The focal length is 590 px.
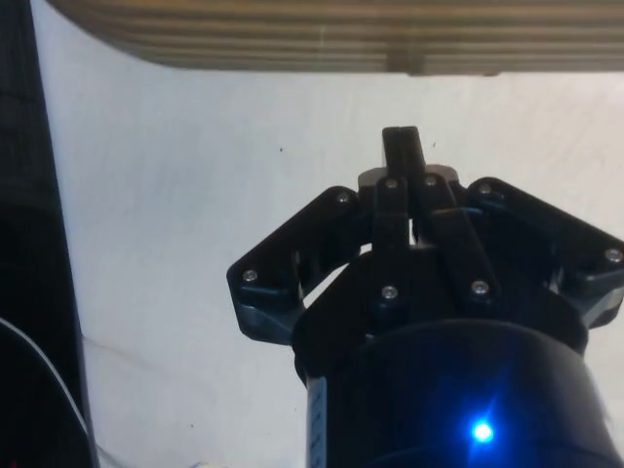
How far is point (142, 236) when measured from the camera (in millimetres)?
532

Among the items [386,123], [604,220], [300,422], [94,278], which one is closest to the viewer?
[386,123]

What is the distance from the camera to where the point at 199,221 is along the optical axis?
20.34 inches

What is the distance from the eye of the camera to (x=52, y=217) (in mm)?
1545

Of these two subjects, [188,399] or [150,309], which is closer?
[150,309]

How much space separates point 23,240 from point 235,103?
132.4 cm

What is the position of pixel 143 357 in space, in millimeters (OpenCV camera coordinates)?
(-183, 122, 640)

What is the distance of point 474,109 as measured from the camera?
16.99 inches

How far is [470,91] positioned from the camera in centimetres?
42.3

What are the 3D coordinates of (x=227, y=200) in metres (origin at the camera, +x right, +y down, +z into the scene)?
(-0.073, -0.037, 0.500)

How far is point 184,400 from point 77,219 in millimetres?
263

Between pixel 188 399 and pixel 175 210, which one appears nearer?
pixel 175 210

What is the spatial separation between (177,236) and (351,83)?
210 mm

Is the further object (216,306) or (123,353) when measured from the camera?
(123,353)

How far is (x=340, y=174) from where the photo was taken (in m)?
0.475

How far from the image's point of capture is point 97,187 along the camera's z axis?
50.3 cm

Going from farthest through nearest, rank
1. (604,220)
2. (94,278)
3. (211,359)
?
(211,359) → (94,278) → (604,220)

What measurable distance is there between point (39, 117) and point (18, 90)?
0.234 ft

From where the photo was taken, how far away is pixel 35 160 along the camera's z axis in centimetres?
143.6

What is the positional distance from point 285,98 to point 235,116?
1.63 inches

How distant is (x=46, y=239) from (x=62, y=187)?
118.6 centimetres

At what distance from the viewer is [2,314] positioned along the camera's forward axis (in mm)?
1425

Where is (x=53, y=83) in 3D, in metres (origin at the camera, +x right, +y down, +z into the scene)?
(-0.196, -0.121, 0.449)
